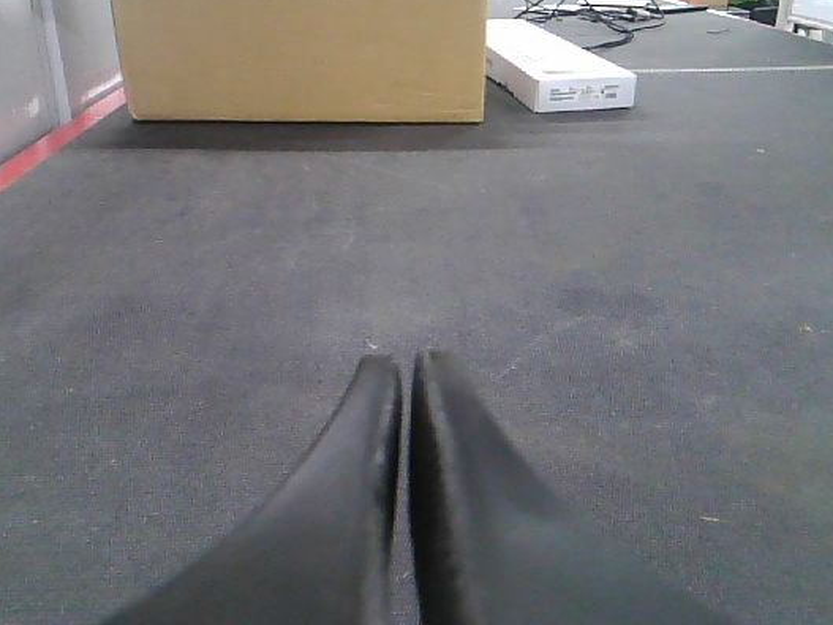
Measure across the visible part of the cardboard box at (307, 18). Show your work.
Actual span ≈ 44.5 cm
Edges: (114, 18), (484, 18)
Apparent span = 484 − 114 = 370 px
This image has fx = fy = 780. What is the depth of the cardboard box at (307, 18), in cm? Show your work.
Distance = focal length × actual span ÷ apparent span = 780 × 44.5 ÷ 370 = 93.8 cm
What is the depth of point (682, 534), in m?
0.340
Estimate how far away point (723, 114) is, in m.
1.039
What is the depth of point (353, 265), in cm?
60.2
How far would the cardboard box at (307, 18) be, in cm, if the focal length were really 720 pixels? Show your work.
Distance = focal length × actual span ÷ apparent span = 720 × 44.5 ÷ 370 = 86.6 cm
